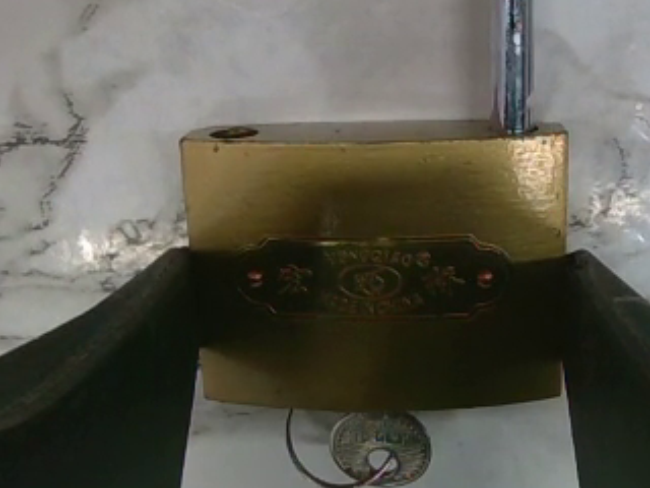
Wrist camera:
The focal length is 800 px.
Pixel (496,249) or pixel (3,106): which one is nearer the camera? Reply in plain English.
Pixel (496,249) is the nearer one.
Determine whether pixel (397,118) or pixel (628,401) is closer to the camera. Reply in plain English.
Pixel (628,401) is in front.
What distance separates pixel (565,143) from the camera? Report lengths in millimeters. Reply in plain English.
Looks like 128 millimetres.
